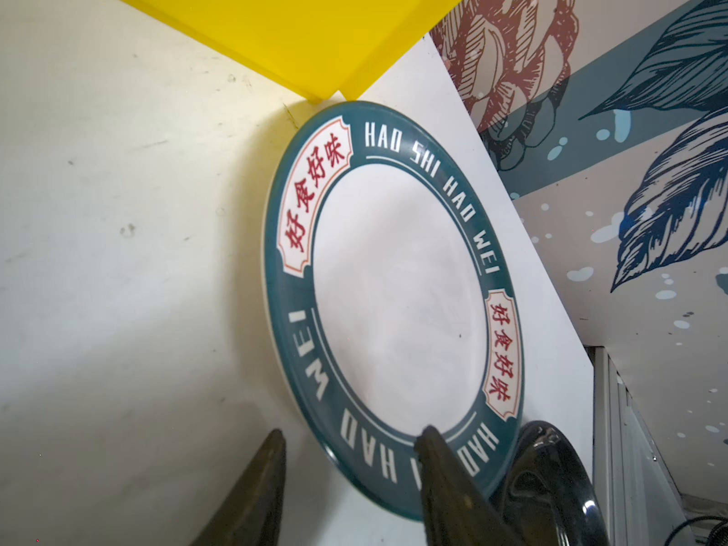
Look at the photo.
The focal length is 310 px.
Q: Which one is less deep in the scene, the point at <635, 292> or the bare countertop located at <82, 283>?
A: the bare countertop located at <82, 283>
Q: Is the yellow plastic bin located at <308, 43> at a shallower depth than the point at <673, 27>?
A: yep
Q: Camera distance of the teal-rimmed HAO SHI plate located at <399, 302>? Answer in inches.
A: 6 inches
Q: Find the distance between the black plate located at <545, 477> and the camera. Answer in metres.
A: 0.20 metres
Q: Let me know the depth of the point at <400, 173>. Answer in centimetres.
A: 18 centimetres
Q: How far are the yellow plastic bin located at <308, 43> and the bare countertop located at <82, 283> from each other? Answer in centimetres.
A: 11 centimetres
